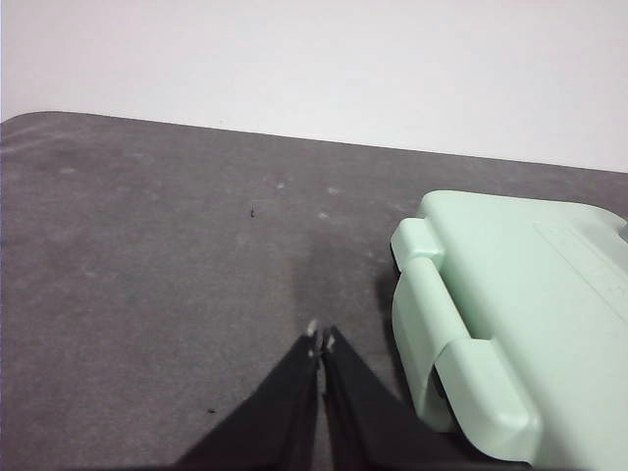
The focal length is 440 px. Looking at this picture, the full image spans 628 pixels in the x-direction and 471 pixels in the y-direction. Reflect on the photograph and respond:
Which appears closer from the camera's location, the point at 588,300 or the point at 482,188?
the point at 588,300

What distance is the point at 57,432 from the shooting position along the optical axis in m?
0.230

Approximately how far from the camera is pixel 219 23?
2.050ft

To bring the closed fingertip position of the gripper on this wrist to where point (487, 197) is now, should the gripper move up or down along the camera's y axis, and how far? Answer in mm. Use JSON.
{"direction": "up", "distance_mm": 60}

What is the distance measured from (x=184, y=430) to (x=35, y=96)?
0.625 m

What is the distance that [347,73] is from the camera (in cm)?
67.0

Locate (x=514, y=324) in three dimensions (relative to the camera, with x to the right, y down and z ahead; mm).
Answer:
(93, 43, 217)

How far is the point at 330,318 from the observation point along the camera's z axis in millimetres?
337

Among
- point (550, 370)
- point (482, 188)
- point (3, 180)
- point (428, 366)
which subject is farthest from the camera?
point (482, 188)

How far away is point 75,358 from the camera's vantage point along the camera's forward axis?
0.273m

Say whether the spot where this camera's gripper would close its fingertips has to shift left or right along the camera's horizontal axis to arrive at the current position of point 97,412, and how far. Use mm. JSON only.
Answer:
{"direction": "left", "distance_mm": 123}

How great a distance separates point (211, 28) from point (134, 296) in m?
0.451

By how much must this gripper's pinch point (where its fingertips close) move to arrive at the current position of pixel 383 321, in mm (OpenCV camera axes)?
(46, 36, 220)

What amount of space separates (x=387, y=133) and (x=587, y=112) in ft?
1.069

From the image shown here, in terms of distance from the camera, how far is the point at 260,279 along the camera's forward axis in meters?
0.368

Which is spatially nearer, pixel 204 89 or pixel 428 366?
pixel 428 366

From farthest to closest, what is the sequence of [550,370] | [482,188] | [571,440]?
[482,188] → [550,370] → [571,440]

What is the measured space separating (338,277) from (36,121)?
1.677 feet

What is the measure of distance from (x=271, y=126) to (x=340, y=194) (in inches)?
9.04

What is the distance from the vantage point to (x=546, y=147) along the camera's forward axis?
29.64 inches

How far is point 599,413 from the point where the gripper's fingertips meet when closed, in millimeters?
123

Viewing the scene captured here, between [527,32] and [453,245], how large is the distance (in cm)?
52.7

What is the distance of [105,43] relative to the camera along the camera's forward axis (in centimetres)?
62.9

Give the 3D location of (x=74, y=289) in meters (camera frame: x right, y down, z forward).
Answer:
(-0.179, 0.039, 0.325)

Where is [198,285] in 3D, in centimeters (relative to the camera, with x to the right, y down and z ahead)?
(-9.6, 3.9, 35.0)

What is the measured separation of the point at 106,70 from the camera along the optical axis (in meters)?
0.647
